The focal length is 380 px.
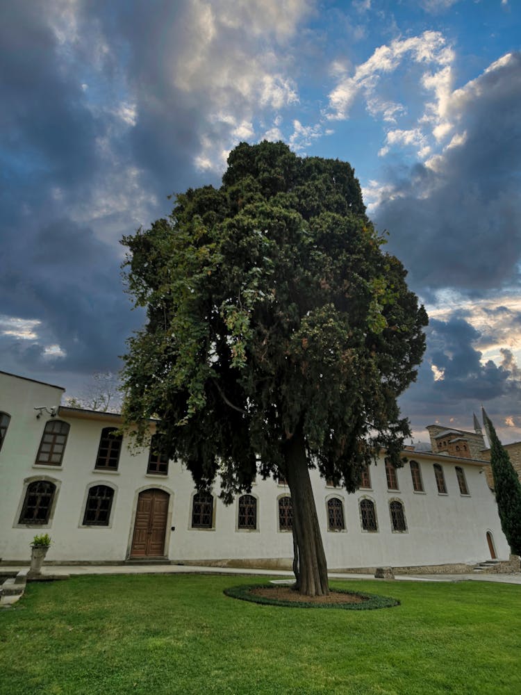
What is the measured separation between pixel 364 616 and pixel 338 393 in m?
3.91

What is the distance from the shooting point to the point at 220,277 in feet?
29.0

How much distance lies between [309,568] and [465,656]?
4.63 metres

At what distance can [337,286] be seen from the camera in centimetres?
866

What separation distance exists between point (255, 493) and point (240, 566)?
313 cm

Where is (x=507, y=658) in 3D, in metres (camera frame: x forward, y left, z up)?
(4.66, -3.05, -3.84)

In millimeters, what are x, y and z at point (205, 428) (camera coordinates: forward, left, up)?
(9719, 1407, -2088)

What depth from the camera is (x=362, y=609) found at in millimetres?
7332

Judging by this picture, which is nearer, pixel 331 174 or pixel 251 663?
pixel 251 663

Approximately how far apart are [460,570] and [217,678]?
24.5m

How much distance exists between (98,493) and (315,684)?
1440 cm

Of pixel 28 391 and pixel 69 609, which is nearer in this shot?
pixel 69 609

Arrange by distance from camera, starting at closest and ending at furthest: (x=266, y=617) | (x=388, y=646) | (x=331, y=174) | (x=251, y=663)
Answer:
(x=251, y=663) < (x=388, y=646) < (x=266, y=617) < (x=331, y=174)

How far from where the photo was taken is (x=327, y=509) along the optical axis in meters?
19.6

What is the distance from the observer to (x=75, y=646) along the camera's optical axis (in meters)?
4.52

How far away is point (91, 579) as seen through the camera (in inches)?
399

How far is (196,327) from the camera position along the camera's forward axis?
8.57 meters

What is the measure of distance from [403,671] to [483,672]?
0.94 metres

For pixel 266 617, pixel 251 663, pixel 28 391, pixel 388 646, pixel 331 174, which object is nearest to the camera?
pixel 251 663

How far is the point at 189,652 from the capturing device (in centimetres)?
438

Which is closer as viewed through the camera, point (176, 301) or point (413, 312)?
point (176, 301)

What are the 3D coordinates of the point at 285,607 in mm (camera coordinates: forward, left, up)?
(7254, -488, -5011)

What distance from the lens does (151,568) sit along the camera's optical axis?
13.8 meters
